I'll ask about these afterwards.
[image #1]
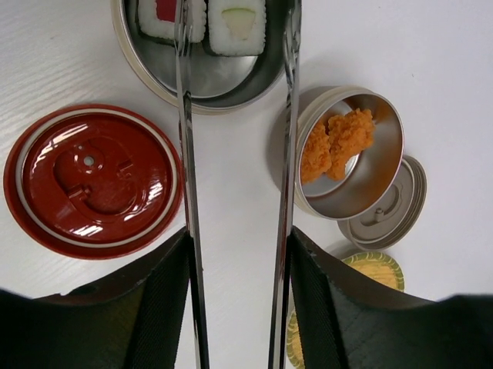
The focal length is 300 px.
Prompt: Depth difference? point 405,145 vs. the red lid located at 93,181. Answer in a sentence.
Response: Point 405,145 is farther by 12.0 centimetres.

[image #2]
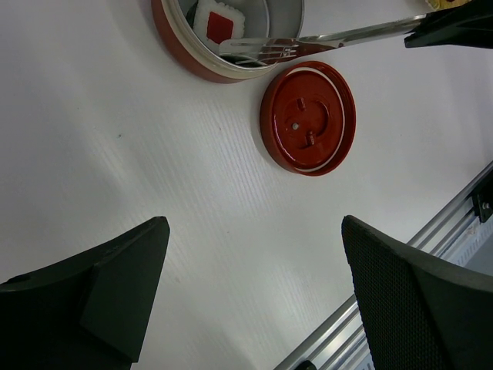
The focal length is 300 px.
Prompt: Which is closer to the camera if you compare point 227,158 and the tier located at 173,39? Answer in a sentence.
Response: That's the tier located at 173,39.

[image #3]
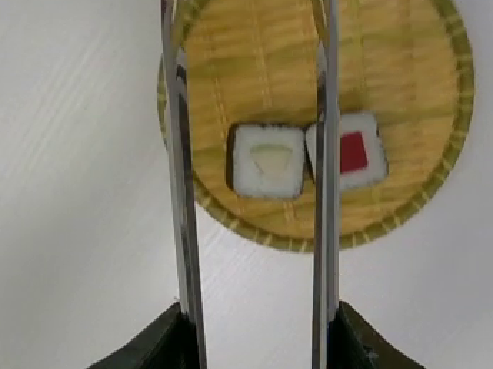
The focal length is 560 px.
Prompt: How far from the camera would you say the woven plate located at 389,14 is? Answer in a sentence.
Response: It's about 31.6 centimetres away.

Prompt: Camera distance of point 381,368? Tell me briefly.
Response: Roughly 9.4 centimetres.

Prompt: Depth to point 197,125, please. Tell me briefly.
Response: Depth: 32.0 centimetres.

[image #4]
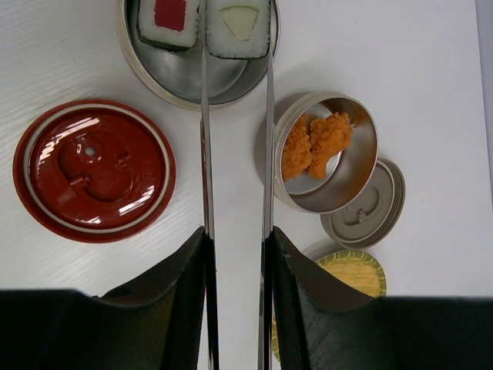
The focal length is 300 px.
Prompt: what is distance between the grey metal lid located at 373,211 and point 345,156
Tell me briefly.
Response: Somewhere around 9.9 centimetres.

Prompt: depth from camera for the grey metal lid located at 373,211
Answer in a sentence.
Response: The grey metal lid located at 373,211 sits about 38.1 centimetres away.

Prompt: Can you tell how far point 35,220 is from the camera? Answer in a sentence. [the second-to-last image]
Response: It's roughly 34.1 centimetres from the lens.

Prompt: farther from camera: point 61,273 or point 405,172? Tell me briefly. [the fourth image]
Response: Farther: point 405,172

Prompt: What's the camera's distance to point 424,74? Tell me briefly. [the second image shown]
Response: Depth: 42.2 centimetres.

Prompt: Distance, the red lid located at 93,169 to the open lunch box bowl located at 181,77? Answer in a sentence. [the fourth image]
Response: I get 10.5 centimetres.

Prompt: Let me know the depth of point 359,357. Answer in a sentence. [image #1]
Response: It's 6.1 centimetres away.

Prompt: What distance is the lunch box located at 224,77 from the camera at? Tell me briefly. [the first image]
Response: Roughly 23.5 centimetres.

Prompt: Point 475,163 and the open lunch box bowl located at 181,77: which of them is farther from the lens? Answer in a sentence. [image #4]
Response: Point 475,163 is deeper.

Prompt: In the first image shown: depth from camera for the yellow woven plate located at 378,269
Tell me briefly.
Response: Close to 37.2 centimetres.

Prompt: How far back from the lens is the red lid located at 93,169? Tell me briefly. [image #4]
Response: Roughly 24.7 centimetres from the viewpoint.

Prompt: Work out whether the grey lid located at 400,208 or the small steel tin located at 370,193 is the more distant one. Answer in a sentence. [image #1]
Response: The grey lid is further.

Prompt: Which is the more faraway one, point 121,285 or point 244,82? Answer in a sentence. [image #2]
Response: That would be point 244,82.

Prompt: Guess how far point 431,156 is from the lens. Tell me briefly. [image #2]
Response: Roughly 45.3 centimetres.

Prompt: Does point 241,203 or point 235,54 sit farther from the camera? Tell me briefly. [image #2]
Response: Probably point 241,203.

